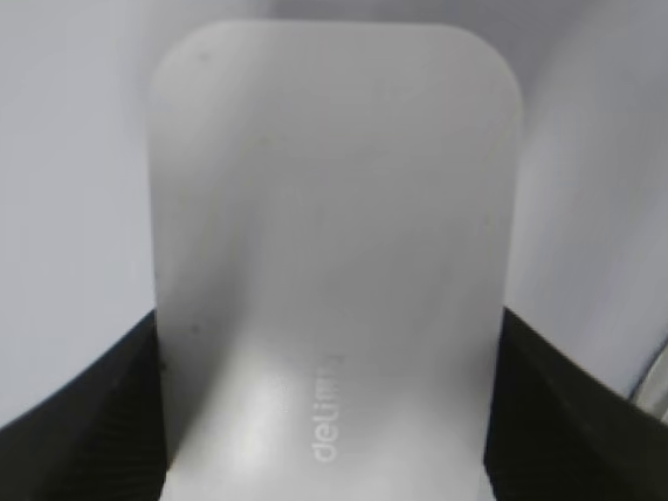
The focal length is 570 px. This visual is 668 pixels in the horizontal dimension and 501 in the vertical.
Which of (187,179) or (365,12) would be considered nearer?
(187,179)

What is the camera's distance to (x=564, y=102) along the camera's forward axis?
170 millimetres

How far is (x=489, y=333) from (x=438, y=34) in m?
0.052

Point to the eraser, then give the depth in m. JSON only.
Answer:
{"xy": [329, 255], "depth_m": 0.095}

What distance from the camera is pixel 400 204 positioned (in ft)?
0.303

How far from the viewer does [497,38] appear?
16.3 cm

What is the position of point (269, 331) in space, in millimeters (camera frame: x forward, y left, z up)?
(99, 11, -14)

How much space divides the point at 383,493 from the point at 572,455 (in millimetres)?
43

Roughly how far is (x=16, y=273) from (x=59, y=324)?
0.024m

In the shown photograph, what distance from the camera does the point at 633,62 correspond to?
6.46 inches

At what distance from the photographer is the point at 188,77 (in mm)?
89

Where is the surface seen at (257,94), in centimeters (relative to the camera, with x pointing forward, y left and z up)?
(8.9, 1.2, 2.4)

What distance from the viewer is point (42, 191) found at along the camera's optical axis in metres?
0.193

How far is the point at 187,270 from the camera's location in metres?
0.097

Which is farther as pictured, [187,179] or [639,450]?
[187,179]

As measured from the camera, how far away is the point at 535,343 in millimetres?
100

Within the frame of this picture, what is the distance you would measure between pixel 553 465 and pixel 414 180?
0.045m

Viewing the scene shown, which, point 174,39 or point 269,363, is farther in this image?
point 174,39
